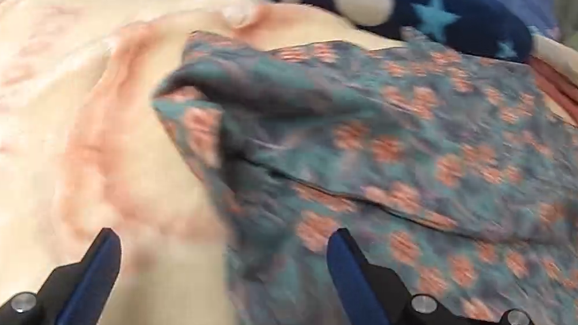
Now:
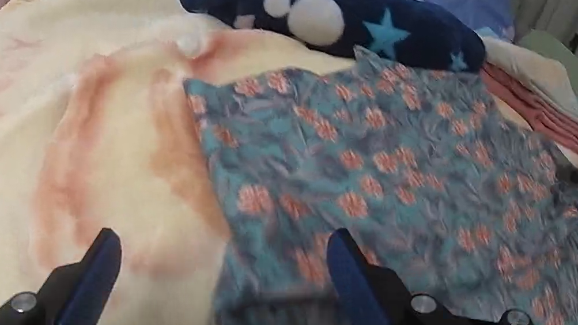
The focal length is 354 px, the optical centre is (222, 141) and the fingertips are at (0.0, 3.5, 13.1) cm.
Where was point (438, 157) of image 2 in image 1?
[485, 142]
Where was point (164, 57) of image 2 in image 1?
[208, 25]
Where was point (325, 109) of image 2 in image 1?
[373, 83]
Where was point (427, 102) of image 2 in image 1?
[475, 87]
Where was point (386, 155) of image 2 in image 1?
[434, 135]
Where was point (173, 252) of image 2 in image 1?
[205, 214]
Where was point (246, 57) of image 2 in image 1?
[293, 29]
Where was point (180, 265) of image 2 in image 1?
[209, 233]
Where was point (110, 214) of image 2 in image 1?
[141, 174]
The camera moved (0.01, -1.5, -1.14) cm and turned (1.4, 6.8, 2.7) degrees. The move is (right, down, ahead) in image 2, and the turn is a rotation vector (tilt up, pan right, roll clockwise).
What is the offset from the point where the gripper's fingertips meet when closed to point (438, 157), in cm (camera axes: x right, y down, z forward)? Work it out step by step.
Same point in image 1: (485, 142)
Lens distortion: too large to triangulate
Estimated depth ≈ 25.3 cm
Right of the camera ≈ 17.9 cm
Down from the camera ≈ 1.3 cm
From the fingertips = (right, down, depth) - fingertips = (17.9, 1.3, 25.3) - (0.0, 3.5, 13.1) = (17.9, -2.2, 12.2) cm
Would the fingertips close on that exact spot? no
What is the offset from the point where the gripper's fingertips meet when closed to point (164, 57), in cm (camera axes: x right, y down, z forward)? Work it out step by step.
Same point in image 1: (208, 25)
Lens distortion: too large to triangulate
Estimated depth ≈ 27.3 cm
Right of the camera ≈ -4.6 cm
Down from the camera ≈ -6.7 cm
From the fingertips = (right, down, depth) - fingertips = (-4.6, -6.7, 27.3) - (0.0, 3.5, 13.1) = (-4.6, -10.2, 14.2) cm
Would the fingertips close on that exact spot? no
